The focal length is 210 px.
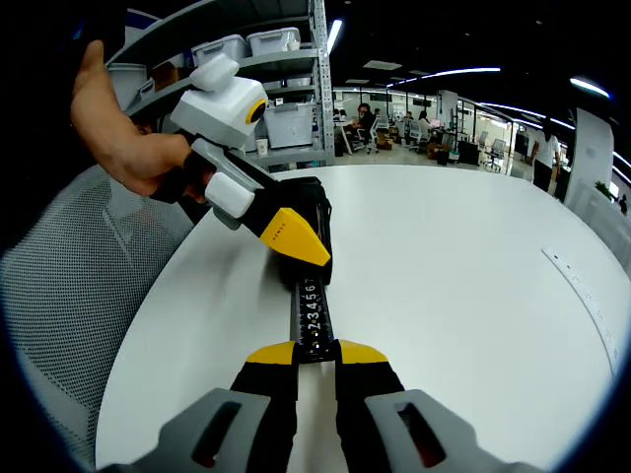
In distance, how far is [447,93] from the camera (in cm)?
381.6

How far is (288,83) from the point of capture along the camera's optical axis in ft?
5.288

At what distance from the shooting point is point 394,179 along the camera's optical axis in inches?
17.27

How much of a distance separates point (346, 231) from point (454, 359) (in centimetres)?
19.7

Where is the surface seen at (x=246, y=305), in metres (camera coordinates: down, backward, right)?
(0.057, -0.176, -0.066)

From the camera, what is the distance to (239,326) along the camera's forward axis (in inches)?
6.20

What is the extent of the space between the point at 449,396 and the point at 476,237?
22.9 cm

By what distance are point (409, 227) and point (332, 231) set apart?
0.353 feet

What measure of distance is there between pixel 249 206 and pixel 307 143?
1.104 m

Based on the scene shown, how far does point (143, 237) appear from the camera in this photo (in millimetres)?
227

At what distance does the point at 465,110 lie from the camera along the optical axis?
377.1 cm

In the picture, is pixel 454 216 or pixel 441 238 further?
pixel 454 216

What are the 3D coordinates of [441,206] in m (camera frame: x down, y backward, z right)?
(-0.065, -0.320, 0.214)

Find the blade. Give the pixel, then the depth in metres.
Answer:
[310,305], 0.140 metres

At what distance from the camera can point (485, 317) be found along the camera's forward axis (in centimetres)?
13.7

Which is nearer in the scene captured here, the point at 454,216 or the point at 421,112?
the point at 454,216

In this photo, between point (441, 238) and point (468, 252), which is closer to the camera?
point (468, 252)

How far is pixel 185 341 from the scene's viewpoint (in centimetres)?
14.0

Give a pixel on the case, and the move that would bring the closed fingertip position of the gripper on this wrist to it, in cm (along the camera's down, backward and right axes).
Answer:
[316, 221], offset (-7.9, -4.1, -0.6)
